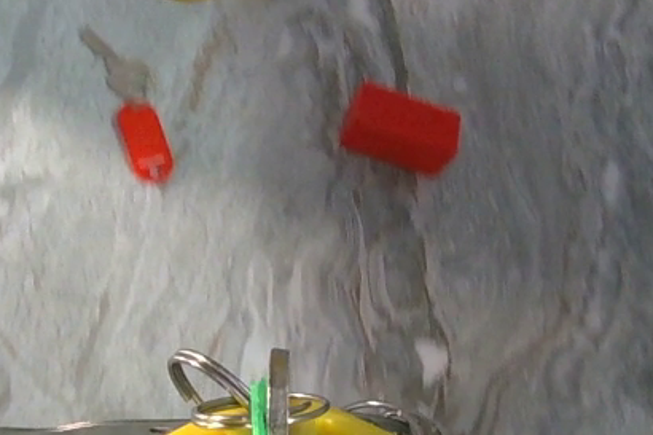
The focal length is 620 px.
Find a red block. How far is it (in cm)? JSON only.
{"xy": [391, 126], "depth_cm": 33.8}
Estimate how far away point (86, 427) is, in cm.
27.0
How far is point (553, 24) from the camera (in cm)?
43.9
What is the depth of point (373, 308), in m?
0.325
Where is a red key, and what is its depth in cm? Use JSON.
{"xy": [142, 134], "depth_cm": 33.1}
